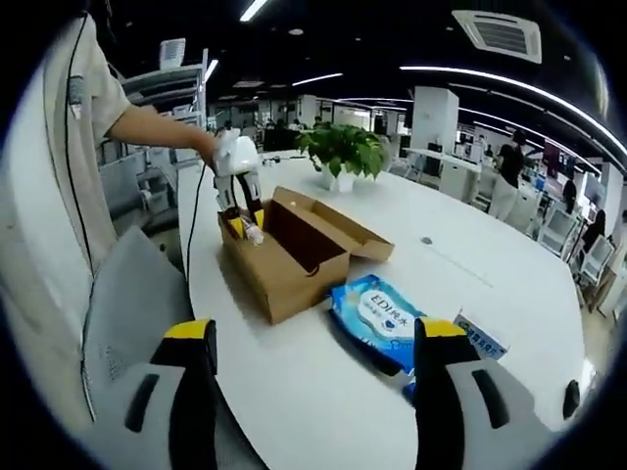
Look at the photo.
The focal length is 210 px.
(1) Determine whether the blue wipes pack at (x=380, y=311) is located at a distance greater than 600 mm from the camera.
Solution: No
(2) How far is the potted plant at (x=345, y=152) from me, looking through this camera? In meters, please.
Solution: Approx. 0.741 m
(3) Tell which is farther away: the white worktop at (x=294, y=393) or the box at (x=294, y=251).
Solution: The box
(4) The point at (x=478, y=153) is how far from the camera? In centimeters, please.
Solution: Approx. 364.4 cm
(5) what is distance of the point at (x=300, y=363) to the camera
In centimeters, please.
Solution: Approx. 25.2 cm
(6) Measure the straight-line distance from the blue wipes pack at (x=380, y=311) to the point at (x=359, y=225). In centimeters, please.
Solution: Approx. 26.7 cm
